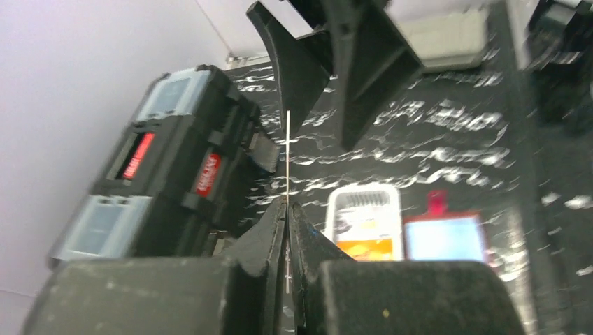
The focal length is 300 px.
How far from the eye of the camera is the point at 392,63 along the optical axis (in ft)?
0.69

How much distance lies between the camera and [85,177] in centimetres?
57.8

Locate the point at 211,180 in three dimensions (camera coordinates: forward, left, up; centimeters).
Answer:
(50.6, 13.3, -1.7)

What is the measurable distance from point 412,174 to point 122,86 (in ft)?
2.02

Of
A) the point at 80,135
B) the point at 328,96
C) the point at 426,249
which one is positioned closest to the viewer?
the point at 426,249

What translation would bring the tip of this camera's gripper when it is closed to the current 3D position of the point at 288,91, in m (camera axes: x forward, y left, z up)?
(0.134, 0.000, 0.091)

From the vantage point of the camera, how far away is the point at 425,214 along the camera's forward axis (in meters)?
0.46

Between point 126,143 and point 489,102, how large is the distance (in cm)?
64.1

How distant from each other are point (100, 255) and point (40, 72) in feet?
1.16

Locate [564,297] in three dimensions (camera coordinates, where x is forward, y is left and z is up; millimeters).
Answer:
(352, -323, -150)

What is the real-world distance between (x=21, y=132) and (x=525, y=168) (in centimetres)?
79.2

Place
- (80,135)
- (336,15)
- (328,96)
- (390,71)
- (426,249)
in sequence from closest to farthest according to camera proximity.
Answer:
(336,15)
(390,71)
(426,249)
(80,135)
(328,96)

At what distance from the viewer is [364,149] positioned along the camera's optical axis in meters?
0.57

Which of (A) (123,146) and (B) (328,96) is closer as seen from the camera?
(A) (123,146)

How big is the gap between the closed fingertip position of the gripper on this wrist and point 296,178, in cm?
45.1

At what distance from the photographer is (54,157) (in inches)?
20.90

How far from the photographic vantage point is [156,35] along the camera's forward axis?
0.73 metres

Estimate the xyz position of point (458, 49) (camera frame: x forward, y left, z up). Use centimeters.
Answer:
(55.1, -30.8, 22.4)

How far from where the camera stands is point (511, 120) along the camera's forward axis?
0.49 metres

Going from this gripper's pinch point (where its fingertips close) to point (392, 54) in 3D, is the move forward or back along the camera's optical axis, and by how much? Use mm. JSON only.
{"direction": "forward", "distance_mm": 56}

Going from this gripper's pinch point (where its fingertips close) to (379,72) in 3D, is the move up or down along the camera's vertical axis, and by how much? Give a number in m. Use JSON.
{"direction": "up", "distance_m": 0.086}

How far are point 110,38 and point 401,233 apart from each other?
67.8 cm

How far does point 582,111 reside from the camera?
44.9cm

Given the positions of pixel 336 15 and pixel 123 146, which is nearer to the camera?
pixel 336 15

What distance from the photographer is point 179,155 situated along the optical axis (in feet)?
1.51

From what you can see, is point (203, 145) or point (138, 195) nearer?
point (138, 195)

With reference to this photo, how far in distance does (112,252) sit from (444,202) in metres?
0.48
